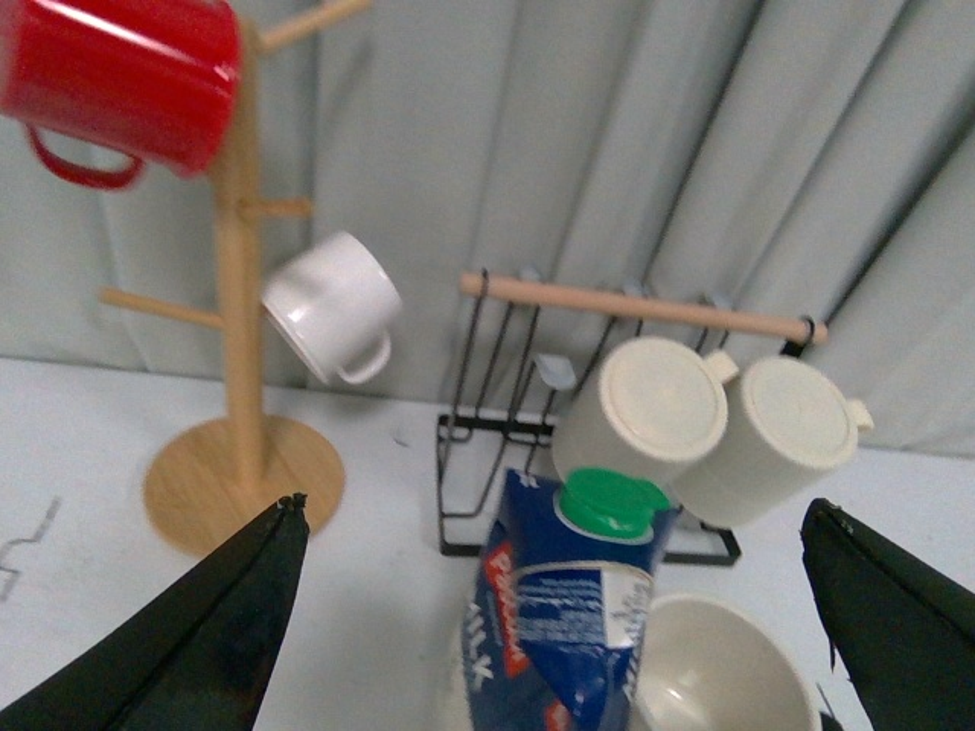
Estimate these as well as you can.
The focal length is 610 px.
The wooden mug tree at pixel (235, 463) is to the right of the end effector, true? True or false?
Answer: false
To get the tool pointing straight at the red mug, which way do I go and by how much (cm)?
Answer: The move is 13.4 cm to the left and 5.4 cm up.
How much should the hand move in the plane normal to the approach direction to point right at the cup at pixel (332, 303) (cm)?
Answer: The alignment correction needed for the cup at pixel (332, 303) in the gripper's frame is 9.5 cm to the left and 6.7 cm down.
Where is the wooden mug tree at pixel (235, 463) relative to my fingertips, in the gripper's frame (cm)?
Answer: The TCP reaches the wooden mug tree at pixel (235, 463) after a tool-frame translation of 17.2 cm to the left, 17.7 cm down and 23.4 cm forward.
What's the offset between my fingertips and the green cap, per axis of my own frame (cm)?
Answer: I'd say 3.0 cm to the right, 6.4 cm down and 7.1 cm forward.
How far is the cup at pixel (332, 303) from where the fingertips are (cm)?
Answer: Looks like 26.5 cm.
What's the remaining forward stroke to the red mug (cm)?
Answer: 16.0 cm along the approach axis.
